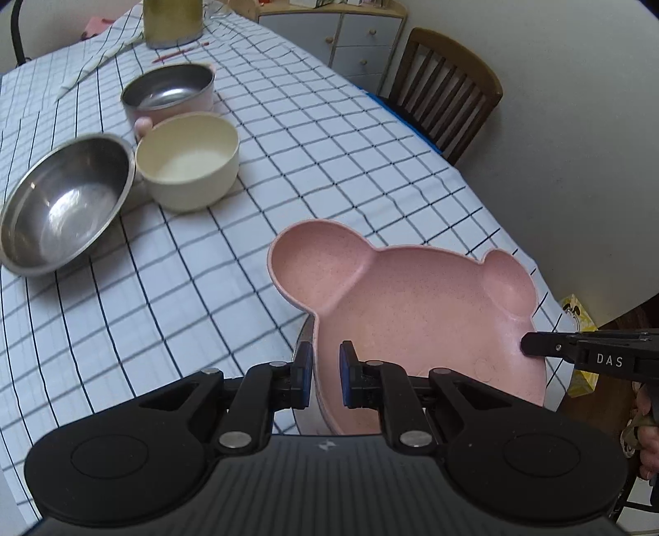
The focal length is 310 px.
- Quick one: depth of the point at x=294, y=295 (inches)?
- The camera is 6.8 in from the point at x=294, y=295.
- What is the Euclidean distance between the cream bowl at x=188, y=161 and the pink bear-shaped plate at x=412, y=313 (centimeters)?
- Around 29.2 cm, point to point.
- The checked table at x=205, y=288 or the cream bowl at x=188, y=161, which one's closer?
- Should be the checked table.
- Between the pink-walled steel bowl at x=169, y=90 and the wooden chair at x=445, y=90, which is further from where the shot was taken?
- The wooden chair is the more distant one.
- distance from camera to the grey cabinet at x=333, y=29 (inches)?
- 28.8 in.
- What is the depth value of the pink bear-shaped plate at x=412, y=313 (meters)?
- Estimated at 0.201 m.
